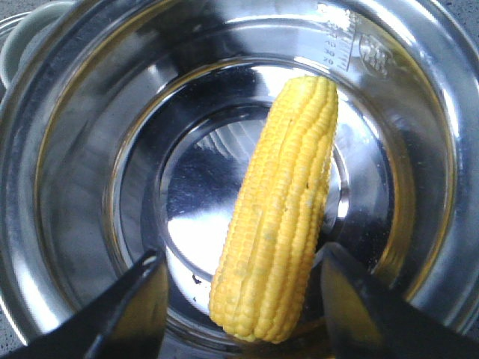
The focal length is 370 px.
If I want the fingers aimed exactly at the corn at pixel (262, 276), how do I shift them without going forward? Roughly is fine. Use a full sentence.
Relative to where the gripper currently aims, the corn at pixel (262, 276) lies 1 centimetre right and 4 centimetres down.

What translation, sideways and vertical only, points the jaws at the pot at pixel (133, 117)? Roughly is fine. Use a full sentence.
You point straight at the pot at pixel (133, 117) after moving 7 centimetres left and 2 centimetres up.

how far ahead along the gripper direction is the pot at pixel (133, 117)
Roughly is fine. Use a full sentence.
The approach-axis offset between the TCP and the pot at pixel (133, 117) is 15 centimetres.

How far should I advance the hand so its fingertips are level with the corn at pixel (262, 276)? Roughly is fine. Use a full sentence.
The approach-axis offset between the TCP and the corn at pixel (262, 276) is 5 centimetres.

